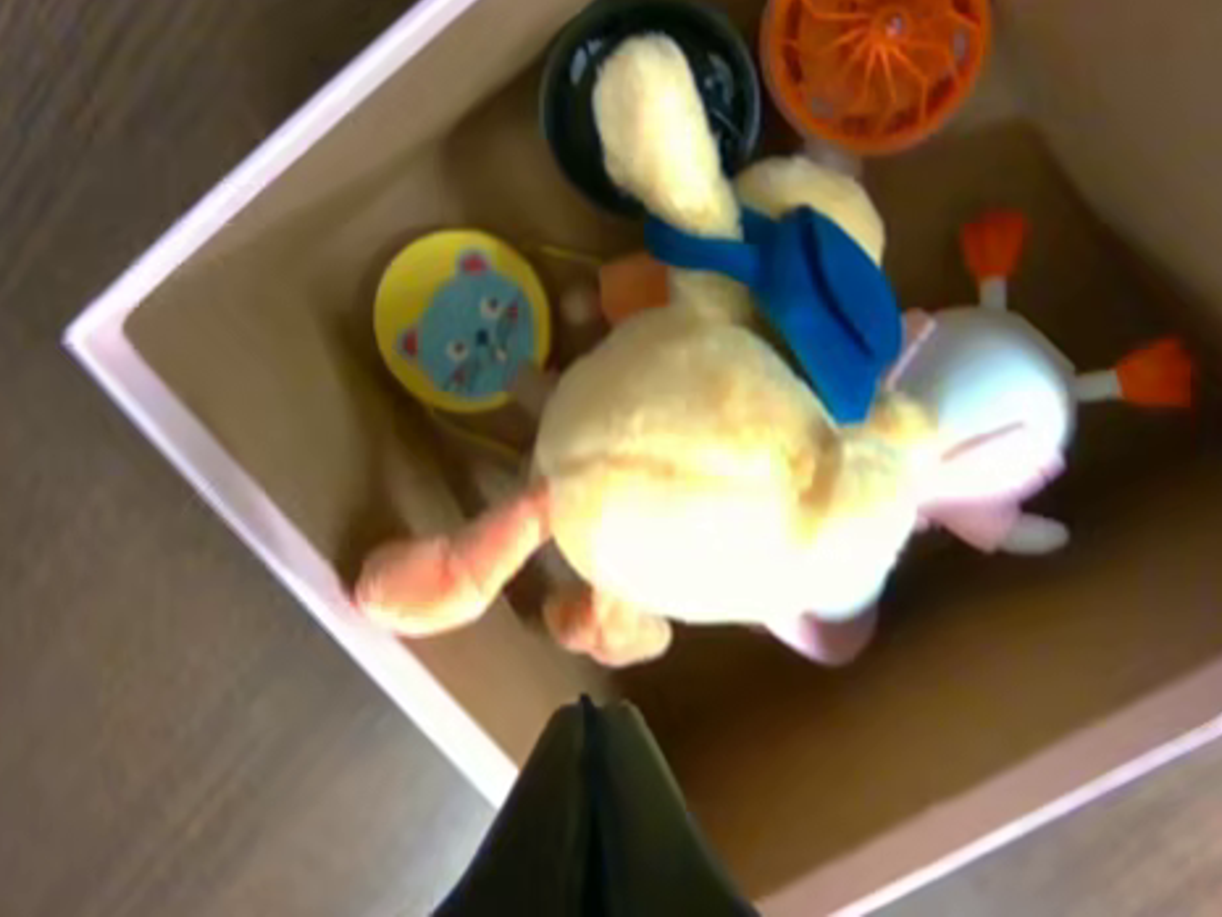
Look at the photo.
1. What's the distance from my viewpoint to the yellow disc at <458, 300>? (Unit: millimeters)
232 mm.
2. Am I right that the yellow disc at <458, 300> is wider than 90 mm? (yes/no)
No.
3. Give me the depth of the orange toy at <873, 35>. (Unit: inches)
7.6 in.
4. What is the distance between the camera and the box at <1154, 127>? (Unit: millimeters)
168 mm.
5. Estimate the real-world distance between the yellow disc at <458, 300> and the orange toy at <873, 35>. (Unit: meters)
0.121 m.
